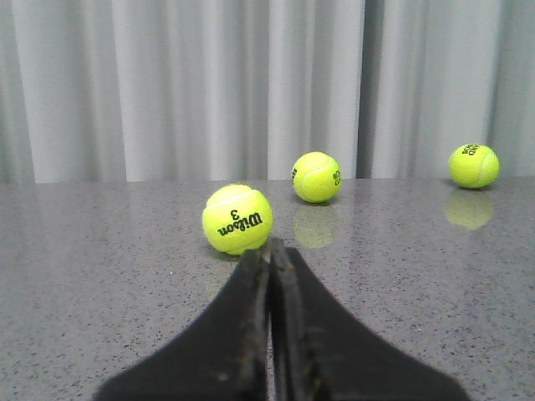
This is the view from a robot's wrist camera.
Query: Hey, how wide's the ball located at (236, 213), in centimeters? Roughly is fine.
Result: It measures about 7 cm.
